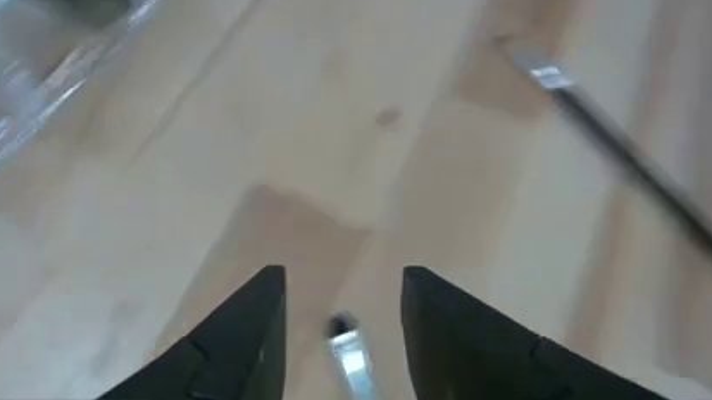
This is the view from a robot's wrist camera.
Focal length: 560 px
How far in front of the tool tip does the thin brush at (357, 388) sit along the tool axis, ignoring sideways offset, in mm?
56
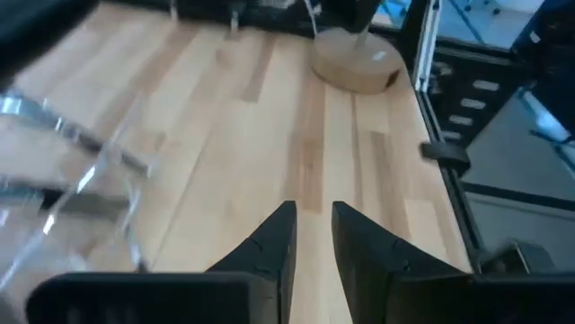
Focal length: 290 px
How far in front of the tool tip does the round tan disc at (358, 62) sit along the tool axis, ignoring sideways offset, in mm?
366
